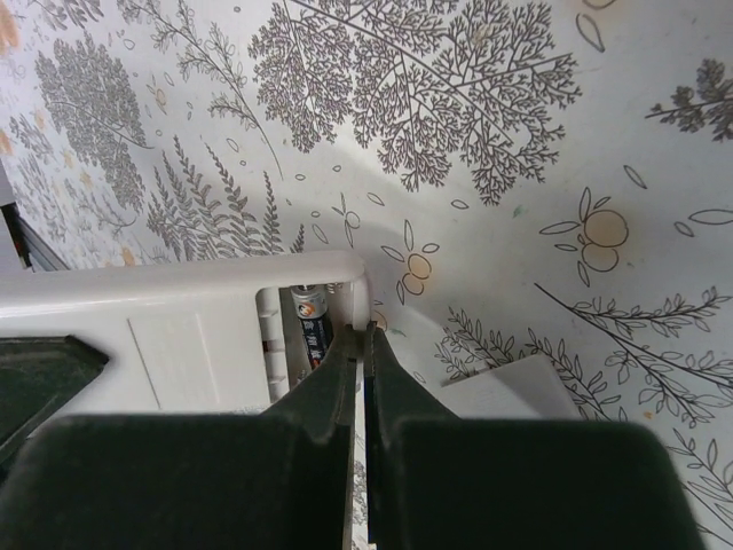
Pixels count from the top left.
What is the distance between the camera and the spot at pixel <69, 204>? [mm] Format: JSON
=> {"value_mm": 392}
What is the distance between the camera and the spot at pixel <340, 135>? [mm] Format: JSON
=> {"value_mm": 155}
What is the distance between the camera and the spot at pixel <696, 160>? [mm] Format: JSON
=> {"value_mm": 93}
What is the distance between the camera and the spot at pixel <222, 328>? [mm] Format: JSON
=> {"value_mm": 129}
What is the distance between the camera and the spot at pixel <479, 28>? [mm] Format: JSON
=> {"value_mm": 112}
